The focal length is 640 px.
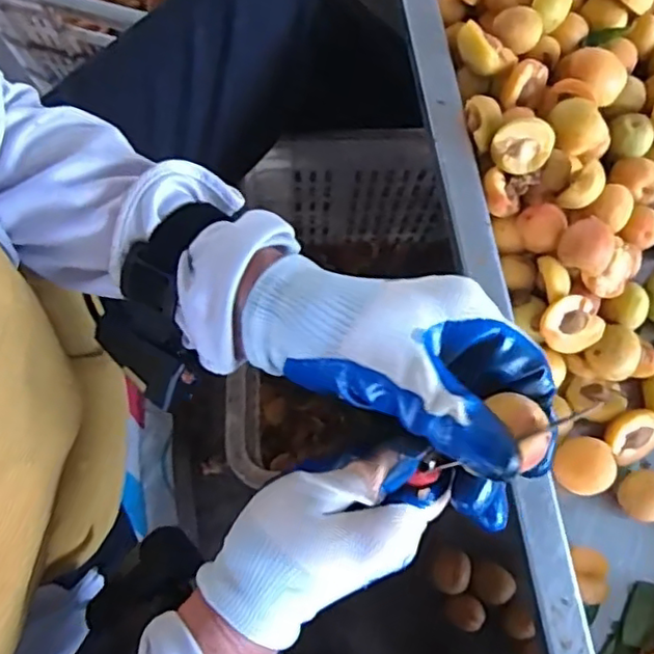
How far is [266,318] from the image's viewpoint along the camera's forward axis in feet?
0.980

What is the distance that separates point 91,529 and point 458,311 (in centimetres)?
31.0

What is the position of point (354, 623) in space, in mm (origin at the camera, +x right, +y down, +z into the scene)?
(35, 377, 814)

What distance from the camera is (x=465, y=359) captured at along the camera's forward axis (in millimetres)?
284

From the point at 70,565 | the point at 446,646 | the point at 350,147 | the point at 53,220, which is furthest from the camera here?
the point at 446,646

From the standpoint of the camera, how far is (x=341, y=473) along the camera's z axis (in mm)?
295

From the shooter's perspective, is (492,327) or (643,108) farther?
(643,108)

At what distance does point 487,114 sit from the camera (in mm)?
458

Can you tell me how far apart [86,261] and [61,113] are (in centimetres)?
8.4

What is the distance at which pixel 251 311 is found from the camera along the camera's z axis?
301 millimetres

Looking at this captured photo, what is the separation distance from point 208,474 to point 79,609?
0.435 meters

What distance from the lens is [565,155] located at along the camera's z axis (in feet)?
1.543

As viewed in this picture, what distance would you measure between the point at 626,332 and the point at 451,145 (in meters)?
0.184

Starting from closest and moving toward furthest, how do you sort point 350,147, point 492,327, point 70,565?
point 492,327, point 70,565, point 350,147

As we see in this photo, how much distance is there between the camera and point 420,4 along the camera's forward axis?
499 mm

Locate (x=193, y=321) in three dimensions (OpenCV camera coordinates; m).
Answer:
(-0.066, -0.003, 0.318)

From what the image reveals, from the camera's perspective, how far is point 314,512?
0.960 ft

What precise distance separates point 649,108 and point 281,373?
0.377 m

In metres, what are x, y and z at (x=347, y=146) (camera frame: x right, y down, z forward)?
(0.021, -0.188, 0.668)

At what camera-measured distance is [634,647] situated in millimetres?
423

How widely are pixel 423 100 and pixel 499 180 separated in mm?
84

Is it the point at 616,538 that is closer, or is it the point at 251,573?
the point at 251,573
